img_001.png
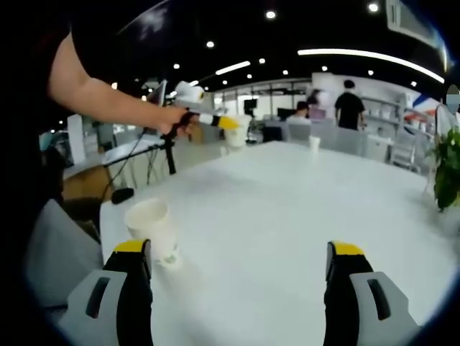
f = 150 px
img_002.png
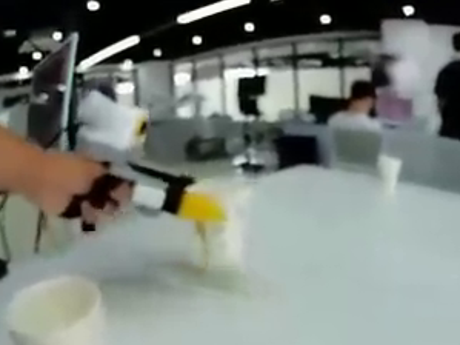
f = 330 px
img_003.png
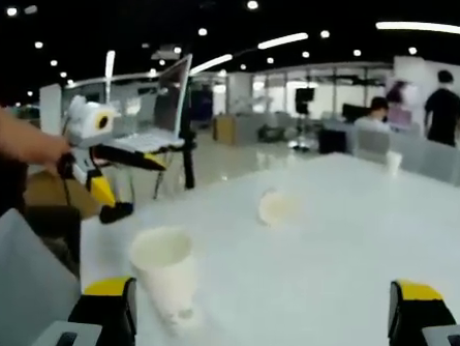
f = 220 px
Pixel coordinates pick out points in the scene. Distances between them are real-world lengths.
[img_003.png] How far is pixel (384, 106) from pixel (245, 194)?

80 in

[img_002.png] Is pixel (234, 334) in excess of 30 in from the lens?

No

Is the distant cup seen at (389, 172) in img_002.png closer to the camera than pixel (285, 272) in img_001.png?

No

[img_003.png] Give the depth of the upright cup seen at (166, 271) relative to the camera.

7 in

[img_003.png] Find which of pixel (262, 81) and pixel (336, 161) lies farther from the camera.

Pixel (262, 81)

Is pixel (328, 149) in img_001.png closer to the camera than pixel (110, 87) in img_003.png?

Yes

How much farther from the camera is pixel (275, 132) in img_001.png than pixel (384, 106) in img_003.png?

95 in

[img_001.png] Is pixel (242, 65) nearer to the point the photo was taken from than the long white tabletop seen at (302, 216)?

No

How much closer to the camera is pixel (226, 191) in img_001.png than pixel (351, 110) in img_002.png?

65 in

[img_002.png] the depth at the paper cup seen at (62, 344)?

6 in

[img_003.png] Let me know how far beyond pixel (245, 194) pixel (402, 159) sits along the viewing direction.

8 in

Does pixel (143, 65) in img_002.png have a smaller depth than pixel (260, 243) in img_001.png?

No

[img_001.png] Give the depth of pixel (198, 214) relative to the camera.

14 in

